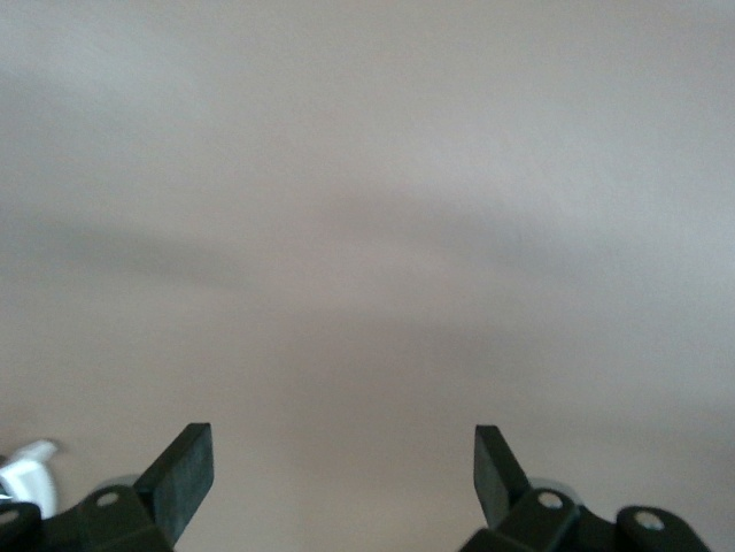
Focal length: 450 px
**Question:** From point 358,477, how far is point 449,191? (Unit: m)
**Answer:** Close to 0.27 meters.

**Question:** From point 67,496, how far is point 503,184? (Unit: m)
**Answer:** Close to 0.44 meters.

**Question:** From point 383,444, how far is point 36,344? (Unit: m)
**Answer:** Close to 0.29 meters.

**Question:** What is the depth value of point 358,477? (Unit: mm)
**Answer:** That's 408 millimeters.

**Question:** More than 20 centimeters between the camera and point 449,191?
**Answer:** yes

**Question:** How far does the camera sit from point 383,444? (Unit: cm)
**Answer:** Point 383,444 sits about 40 centimeters away.

